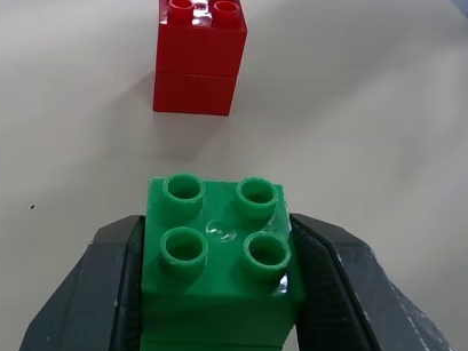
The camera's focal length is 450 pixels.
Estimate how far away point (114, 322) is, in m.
0.066
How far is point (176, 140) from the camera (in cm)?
17.5
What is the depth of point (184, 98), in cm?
17.9
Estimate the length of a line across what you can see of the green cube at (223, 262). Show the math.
True span ≈ 3.6 cm
Edge pixels: (220, 343), (227, 182)
Apparent span = √((227 - 220)² + (343 - 182)²) = 161 px
